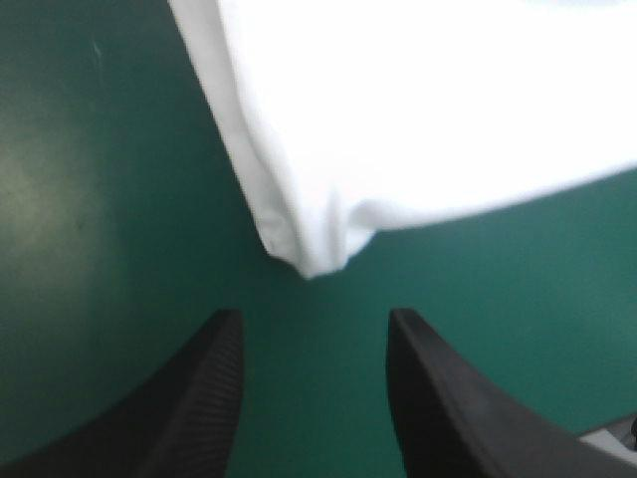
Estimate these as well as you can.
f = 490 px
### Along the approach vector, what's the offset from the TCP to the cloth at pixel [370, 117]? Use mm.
43 mm

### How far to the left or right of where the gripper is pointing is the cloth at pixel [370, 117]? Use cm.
1.5 cm to the right

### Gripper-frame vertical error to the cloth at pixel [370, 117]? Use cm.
4.8 cm up

